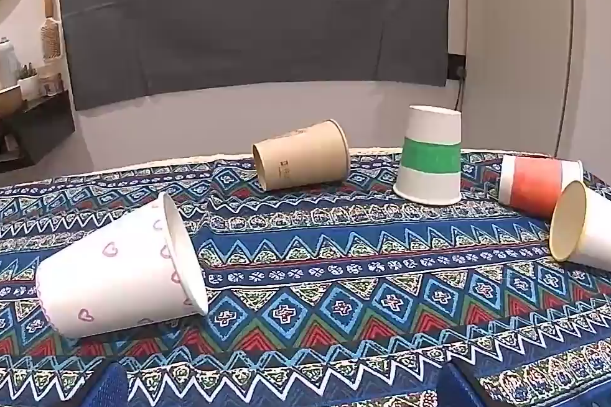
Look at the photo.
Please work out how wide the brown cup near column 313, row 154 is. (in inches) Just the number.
2.2
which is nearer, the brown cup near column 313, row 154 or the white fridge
brown cup
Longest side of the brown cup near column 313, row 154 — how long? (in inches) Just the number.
3.7
